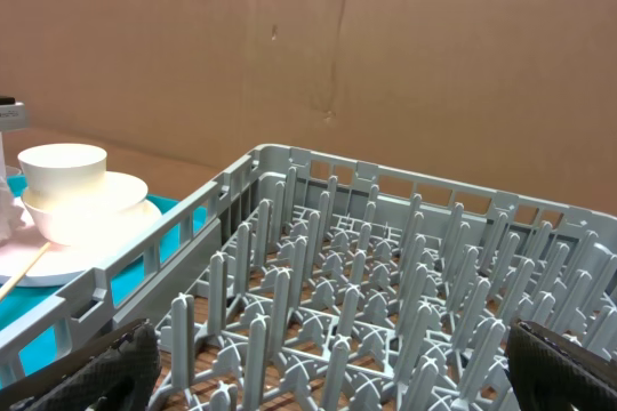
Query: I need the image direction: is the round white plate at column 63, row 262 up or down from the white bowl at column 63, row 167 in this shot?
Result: Down.
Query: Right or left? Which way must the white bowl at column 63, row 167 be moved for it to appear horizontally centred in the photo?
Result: Right.
